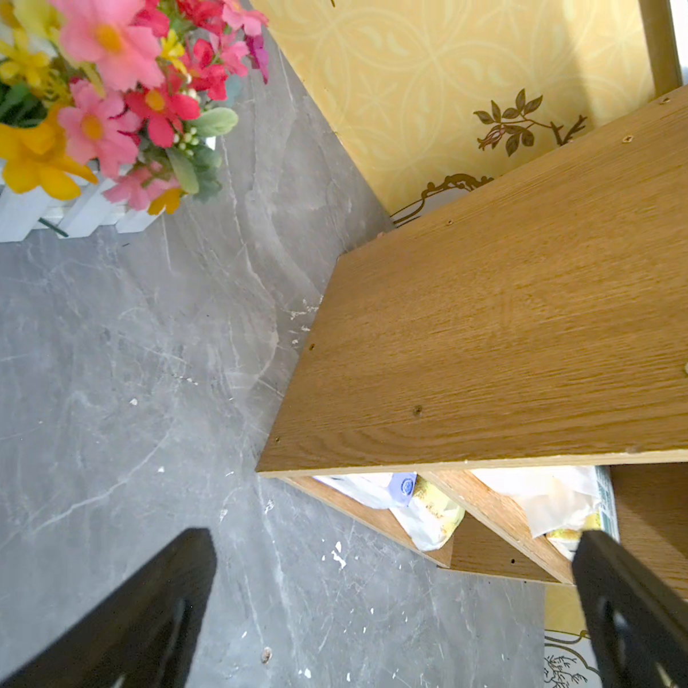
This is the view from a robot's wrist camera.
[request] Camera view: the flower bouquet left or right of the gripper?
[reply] Left
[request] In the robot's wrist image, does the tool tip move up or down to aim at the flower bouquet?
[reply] Up
